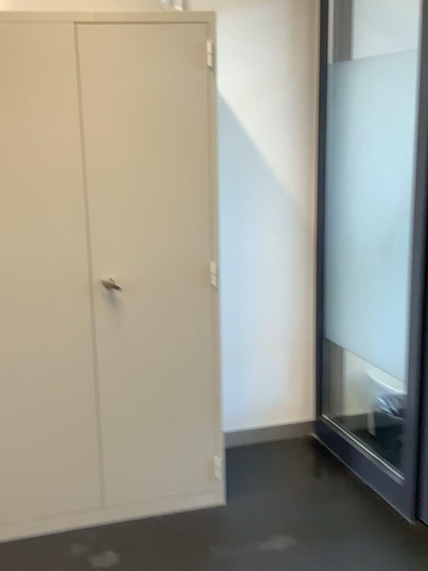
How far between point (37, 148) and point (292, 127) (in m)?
1.29

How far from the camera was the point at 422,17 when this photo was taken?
102 inches

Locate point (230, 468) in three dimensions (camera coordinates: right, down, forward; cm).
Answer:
(7, 83, 351)

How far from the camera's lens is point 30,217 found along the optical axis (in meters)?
2.69

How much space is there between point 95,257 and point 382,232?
4.48 feet

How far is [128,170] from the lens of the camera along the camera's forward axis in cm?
276

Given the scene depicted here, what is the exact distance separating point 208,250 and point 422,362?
0.89 meters

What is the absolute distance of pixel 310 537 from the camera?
9.55 ft

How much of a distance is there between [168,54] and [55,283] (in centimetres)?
90

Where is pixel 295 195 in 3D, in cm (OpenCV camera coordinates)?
(37, -41, 355)

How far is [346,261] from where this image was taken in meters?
3.63

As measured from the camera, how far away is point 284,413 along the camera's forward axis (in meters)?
3.78

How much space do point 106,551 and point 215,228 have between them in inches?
55.8

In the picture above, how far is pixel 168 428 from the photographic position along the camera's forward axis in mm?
3011

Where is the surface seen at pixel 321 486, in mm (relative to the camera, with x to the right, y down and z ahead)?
(455, 856, 3332)

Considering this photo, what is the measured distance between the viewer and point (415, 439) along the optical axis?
2.95 m

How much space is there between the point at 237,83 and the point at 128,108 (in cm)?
81

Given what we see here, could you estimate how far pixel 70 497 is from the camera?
116 inches
